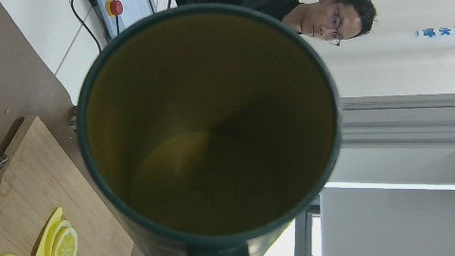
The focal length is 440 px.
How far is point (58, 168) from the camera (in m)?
0.545
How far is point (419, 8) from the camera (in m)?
2.587
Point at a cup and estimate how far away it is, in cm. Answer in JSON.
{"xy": [209, 117], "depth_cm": 17.6}
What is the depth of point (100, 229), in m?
0.633
